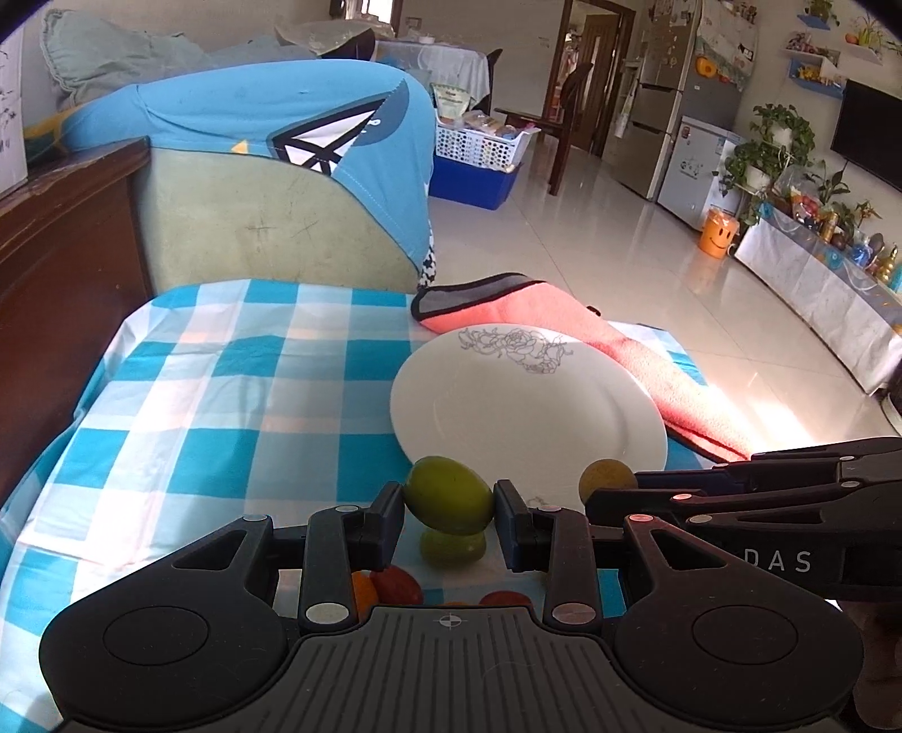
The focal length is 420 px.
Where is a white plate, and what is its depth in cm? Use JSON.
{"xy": [524, 405], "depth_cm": 31.5}
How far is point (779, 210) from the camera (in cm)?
165.5
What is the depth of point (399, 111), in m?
0.320
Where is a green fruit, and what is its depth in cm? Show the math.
Location: (443, 492)
Endpoints: (433, 529), (464, 466)
Span in the image = sqrt((464 - 433)^2 + (529 - 466)^2) = 70 px
True span ≈ 2.4 cm
Depth = focal length * true span / span in the image = 420 * 2.4 / 70 = 14.4 cm
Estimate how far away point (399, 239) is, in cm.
40.4
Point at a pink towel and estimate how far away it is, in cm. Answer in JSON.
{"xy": [693, 416], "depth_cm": 31.0}
